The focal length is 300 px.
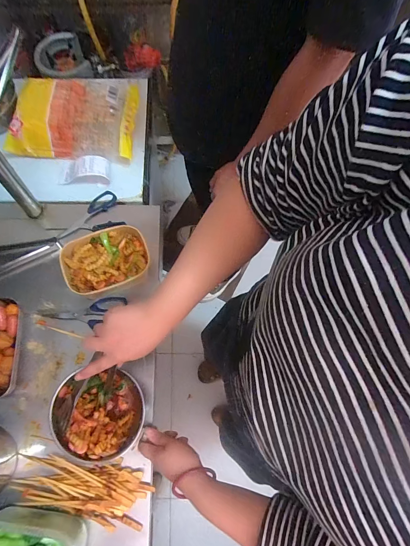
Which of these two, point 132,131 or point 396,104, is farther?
point 132,131

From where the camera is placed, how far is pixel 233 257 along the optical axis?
432mm

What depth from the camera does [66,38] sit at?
1137 mm

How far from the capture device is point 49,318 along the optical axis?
597mm

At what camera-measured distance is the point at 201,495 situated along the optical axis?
1.200ft

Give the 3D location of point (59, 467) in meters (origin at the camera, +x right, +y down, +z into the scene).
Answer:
(-0.272, 0.362, 0.483)

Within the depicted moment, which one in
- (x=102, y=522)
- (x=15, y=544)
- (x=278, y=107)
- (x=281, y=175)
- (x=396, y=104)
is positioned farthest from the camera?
(x=278, y=107)

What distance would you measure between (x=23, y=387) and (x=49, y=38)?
1.237 meters

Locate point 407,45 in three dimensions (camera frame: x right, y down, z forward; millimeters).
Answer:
(127, -141, 223)

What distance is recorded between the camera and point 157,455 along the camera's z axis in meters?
0.429

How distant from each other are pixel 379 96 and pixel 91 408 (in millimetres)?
541

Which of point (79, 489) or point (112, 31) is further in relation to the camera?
point (112, 31)

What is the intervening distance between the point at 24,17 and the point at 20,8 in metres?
0.028

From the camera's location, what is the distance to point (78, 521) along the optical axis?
435 millimetres

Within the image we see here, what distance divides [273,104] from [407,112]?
1.466ft

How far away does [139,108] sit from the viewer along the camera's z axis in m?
0.934

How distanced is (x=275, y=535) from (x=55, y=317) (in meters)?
0.534

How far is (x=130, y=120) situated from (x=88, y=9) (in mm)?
544

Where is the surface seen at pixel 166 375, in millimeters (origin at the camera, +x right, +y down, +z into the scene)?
(-186, 482, 1303)

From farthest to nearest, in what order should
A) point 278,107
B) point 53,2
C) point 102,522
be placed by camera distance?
point 53,2
point 278,107
point 102,522

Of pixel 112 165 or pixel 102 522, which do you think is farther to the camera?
pixel 112 165

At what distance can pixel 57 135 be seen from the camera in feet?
2.715

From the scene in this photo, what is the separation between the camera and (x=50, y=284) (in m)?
0.806
